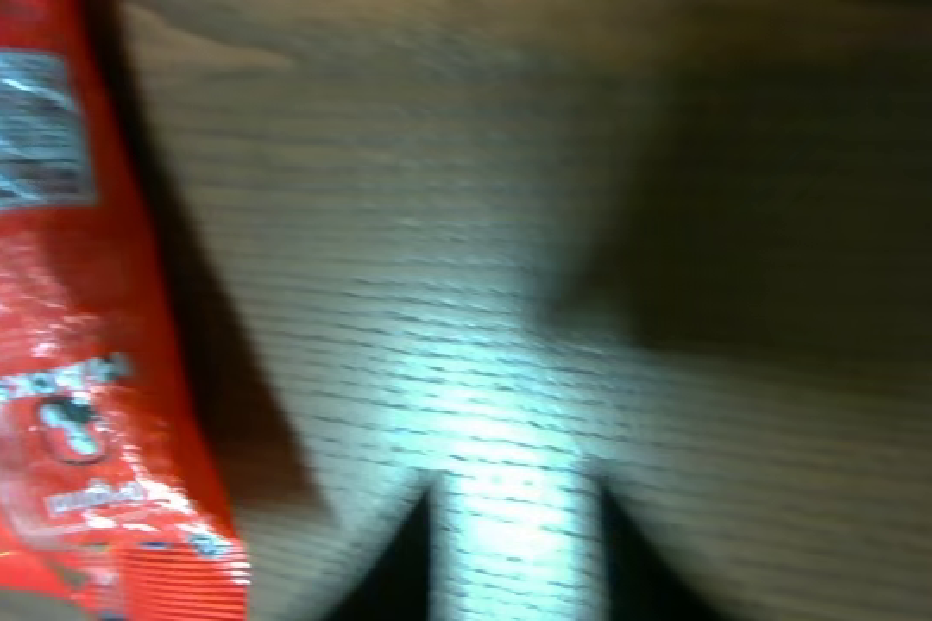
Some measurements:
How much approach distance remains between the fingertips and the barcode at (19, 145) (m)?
0.044 m
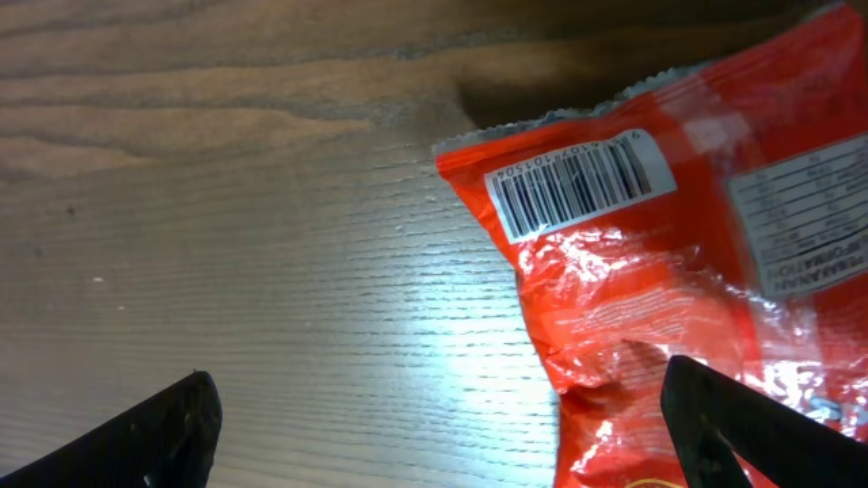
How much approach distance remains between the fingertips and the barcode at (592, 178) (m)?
0.039 m
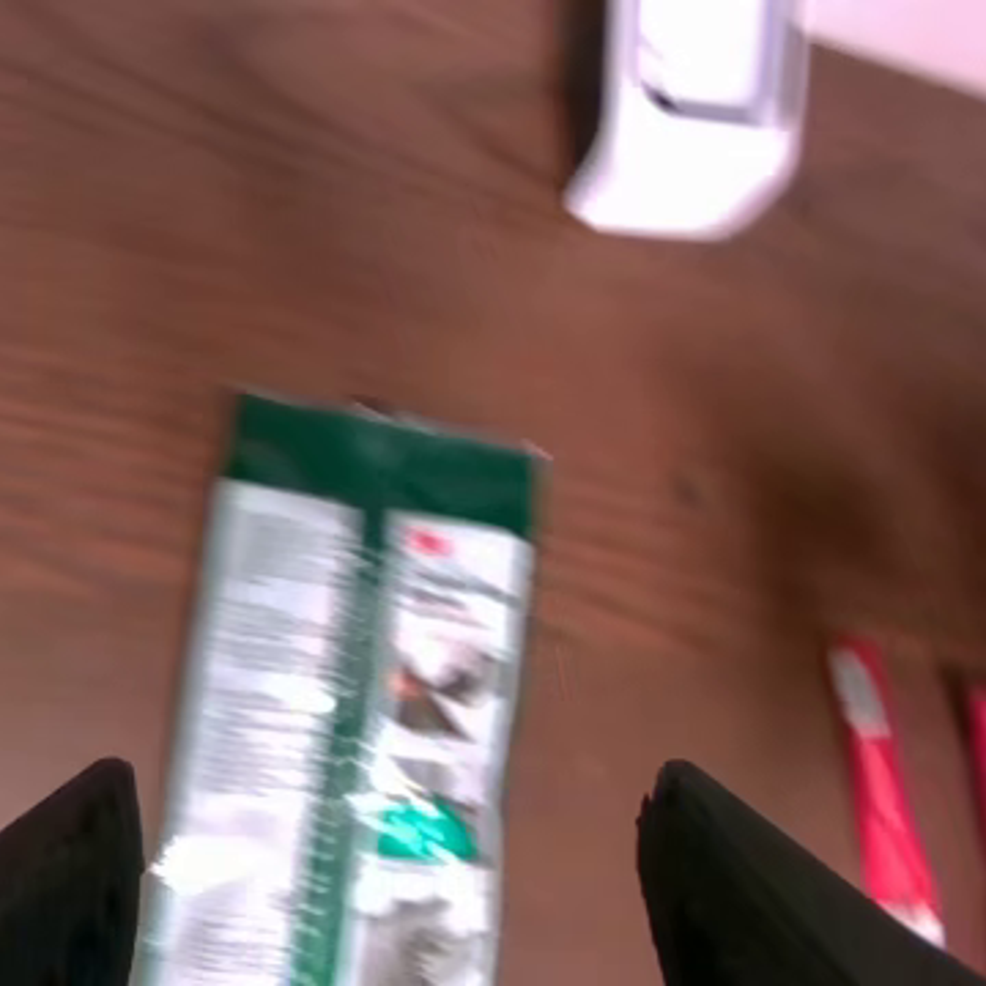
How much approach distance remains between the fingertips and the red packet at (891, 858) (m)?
0.227 m
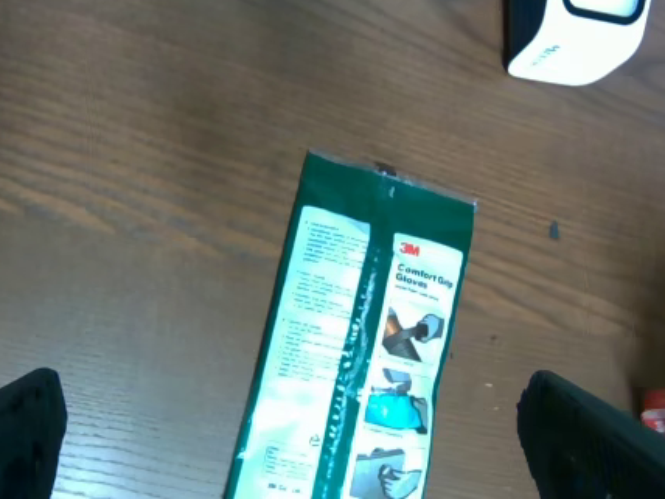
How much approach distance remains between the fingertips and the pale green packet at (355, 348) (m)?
0.203 m
